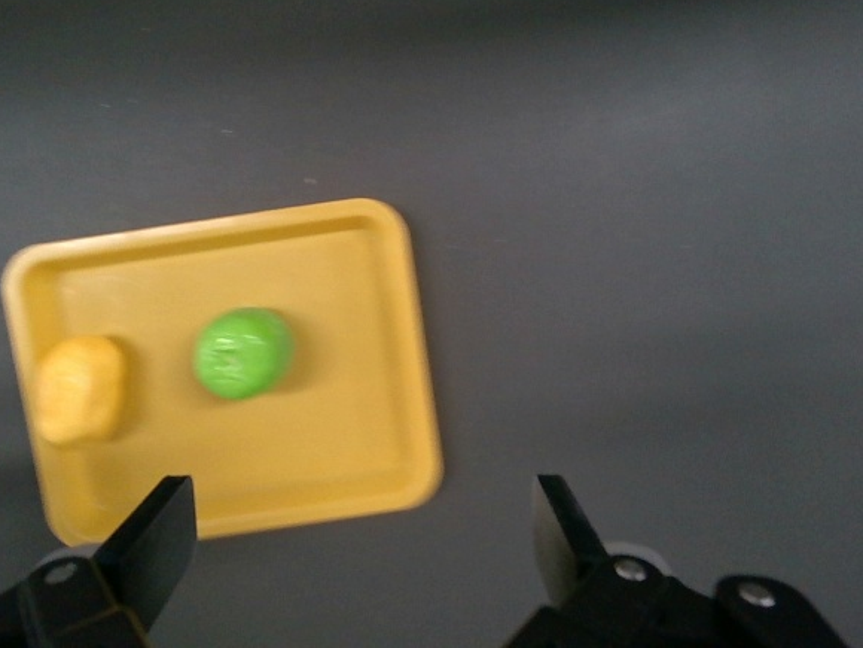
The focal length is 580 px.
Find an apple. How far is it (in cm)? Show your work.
Position in the image: (246, 355)
Endpoints: (195, 354), (292, 354)
Size in the image = 292 − 195 = 97 px
Physical size ≈ 7.6 cm
Depth = focal length × physical size / size in the image = 580 × 7.6 / 97 = 45.4 cm
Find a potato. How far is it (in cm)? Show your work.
Position in the image: (81, 388)
Endpoints: (77, 338), (77, 444)
Size in the image = 444 − 338 = 106 px
Physical size ≈ 8.3 cm
Depth = focal length × physical size / size in the image = 580 × 8.3 / 106 = 45.4 cm
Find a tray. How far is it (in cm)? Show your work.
Position in the image: (387, 379)
Endpoints: (24, 406), (426, 347)
Size in the image = √((426 − 24)² + (406 − 347)²) = 406 px
Physical size ≈ 34.3 cm
Depth = focal length × physical size / size in the image = 580 × 34.3 / 406 = 49.0 cm
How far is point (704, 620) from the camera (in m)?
0.10
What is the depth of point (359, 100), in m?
0.49
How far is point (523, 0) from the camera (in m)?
0.48
